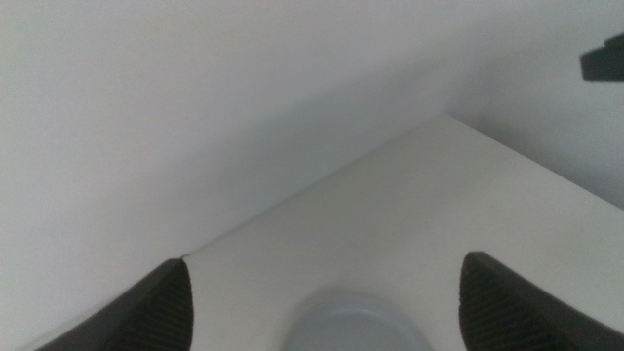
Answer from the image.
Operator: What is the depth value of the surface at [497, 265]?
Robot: around 108 mm
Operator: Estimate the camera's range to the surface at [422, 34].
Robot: around 758 mm
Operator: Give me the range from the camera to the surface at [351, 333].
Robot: around 589 mm
